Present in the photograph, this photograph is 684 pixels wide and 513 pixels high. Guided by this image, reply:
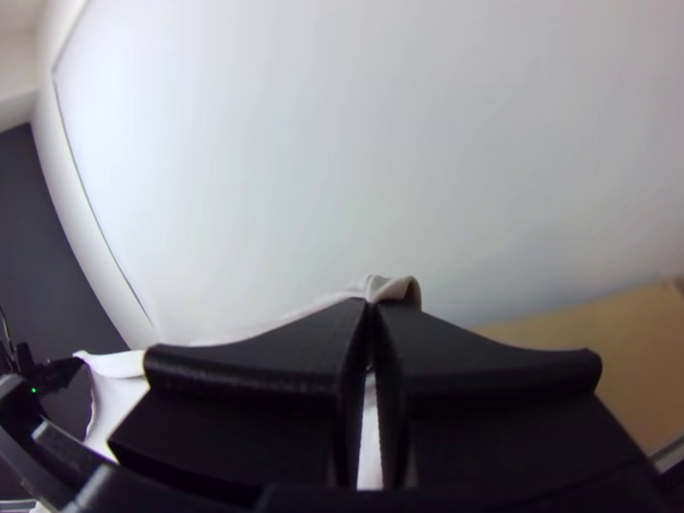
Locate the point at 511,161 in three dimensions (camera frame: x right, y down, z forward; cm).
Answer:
(26.3, -14.4, 44.3)

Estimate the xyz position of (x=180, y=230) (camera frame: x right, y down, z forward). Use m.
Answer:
(-0.427, -0.058, 0.784)

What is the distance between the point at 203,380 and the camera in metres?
0.040

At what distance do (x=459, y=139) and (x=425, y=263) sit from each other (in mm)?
234

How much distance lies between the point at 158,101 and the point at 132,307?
904mm

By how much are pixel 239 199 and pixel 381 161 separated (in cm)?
31.9

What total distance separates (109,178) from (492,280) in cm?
109.9

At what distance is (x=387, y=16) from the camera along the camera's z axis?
396mm

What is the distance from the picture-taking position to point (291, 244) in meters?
0.671

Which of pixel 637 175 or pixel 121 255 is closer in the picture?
pixel 637 175

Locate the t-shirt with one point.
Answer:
(393,287)

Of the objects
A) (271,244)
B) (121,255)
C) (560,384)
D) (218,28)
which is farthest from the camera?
(121,255)

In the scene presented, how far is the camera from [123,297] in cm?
116.1

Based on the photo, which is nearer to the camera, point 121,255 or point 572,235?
point 572,235

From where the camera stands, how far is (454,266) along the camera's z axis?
56.5 cm

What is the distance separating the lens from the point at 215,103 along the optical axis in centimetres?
57.1

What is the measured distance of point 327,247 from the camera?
2.108 feet

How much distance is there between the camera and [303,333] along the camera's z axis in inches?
2.58
